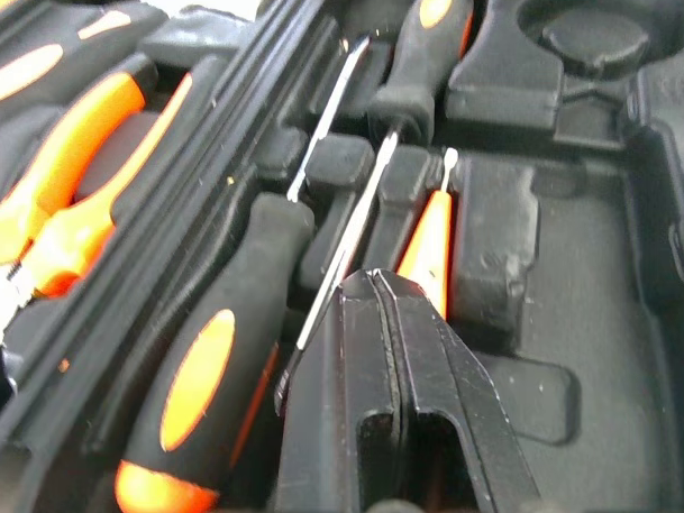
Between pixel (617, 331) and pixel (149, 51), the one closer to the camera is pixel (617, 331).
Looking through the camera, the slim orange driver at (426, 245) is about 11.4 cm away.
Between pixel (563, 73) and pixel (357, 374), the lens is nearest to pixel (357, 374).
